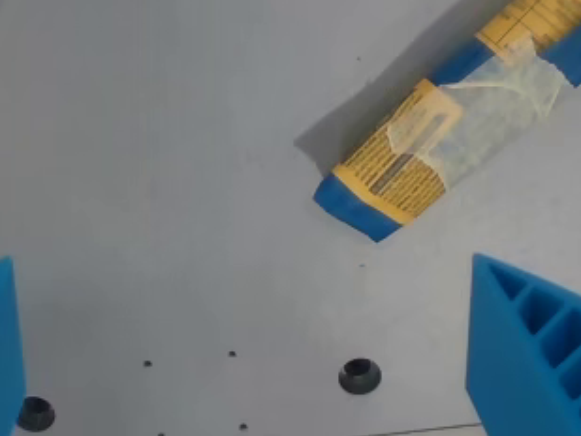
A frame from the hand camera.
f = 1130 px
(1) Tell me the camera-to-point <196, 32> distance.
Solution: 42.2cm
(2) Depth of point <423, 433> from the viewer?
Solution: 49.8cm
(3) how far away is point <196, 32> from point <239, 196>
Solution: 6.7cm
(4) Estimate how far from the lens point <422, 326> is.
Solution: 47.6cm
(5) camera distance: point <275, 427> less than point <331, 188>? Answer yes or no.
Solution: No
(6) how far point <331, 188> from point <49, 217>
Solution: 12.0cm
